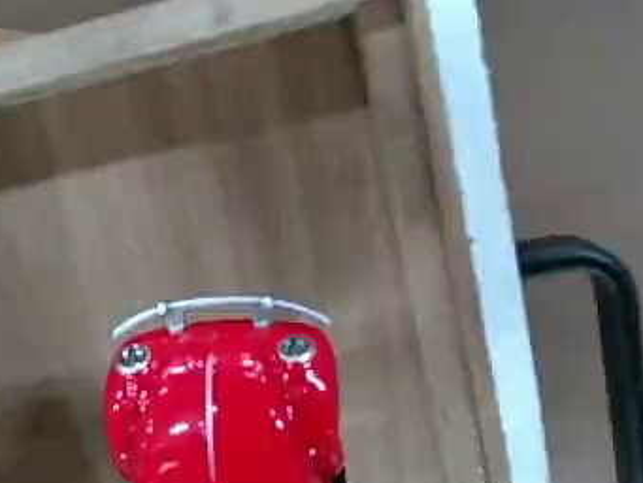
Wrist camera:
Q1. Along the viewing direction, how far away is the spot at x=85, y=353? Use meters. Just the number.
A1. 0.216

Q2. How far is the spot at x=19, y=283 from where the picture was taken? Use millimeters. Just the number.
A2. 212

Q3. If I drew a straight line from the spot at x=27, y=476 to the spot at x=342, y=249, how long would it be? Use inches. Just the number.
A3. 4.9

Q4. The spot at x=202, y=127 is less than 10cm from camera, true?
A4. nope

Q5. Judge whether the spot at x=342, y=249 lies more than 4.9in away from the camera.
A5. yep

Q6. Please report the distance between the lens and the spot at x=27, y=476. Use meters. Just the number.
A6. 0.225

